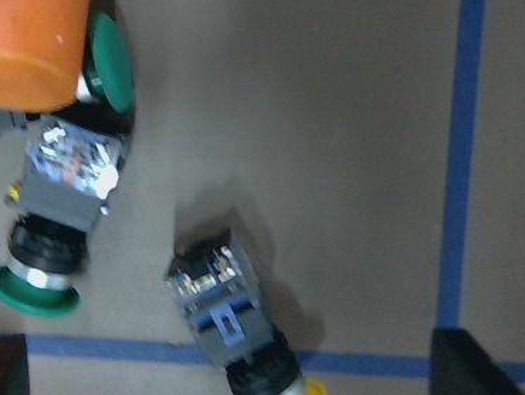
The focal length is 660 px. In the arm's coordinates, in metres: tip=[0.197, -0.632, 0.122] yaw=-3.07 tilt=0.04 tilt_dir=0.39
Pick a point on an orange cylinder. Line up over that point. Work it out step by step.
Orange cylinder: at (16, 29)
Where the gripper would land: (215, 206)
Gap right in the image ~ -0.063 m
Gap up in the image ~ 0.078 m
Image right, in the arm's axes = (cos(yaw), sin(yaw)) = (cos(-3.07), sin(-3.07)) = (-0.997, -0.072)
Image up, in the arm's axes = (-sin(yaw), cos(yaw)) = (0.072, -0.997)
Move = gap right * image right + gap up * image up = -0.063 * (-0.997, -0.072) + 0.078 * (0.072, -0.997) = (0.068, -0.073) m
Goal = tip + move = (0.197, -0.632) + (0.068, -0.073) = (0.265, -0.705) m
Distance to move = sqrt(0.068**2 + (-0.073)**2) = 0.100 m
Lined up already (within 0.02 m)? 0.100 >= 0.02, so no
